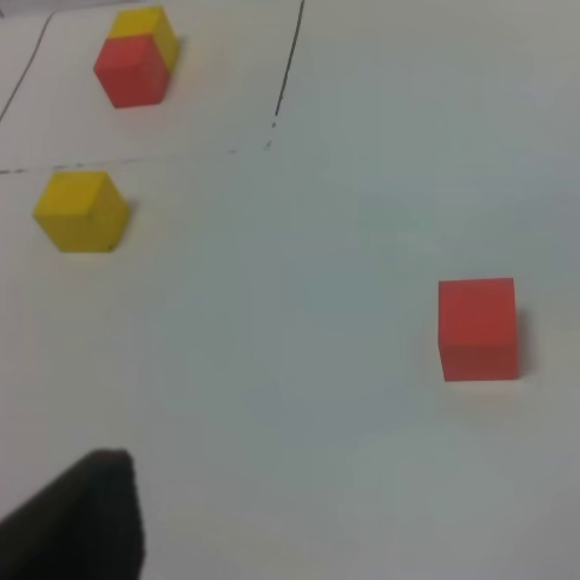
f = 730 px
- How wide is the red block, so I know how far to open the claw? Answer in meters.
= 0.040
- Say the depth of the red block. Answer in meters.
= 0.373
